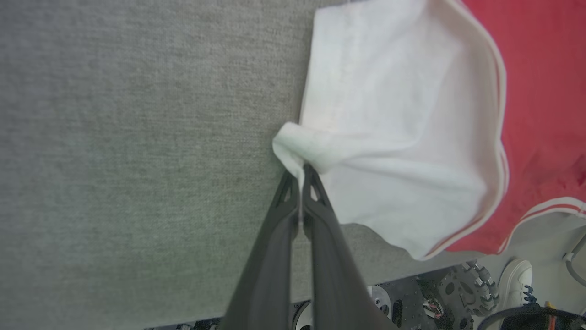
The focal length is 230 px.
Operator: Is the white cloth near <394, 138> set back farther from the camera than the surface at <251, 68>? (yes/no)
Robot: Yes.
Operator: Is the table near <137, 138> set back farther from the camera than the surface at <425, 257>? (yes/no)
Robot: No.
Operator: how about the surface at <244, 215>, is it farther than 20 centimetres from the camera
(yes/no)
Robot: No.
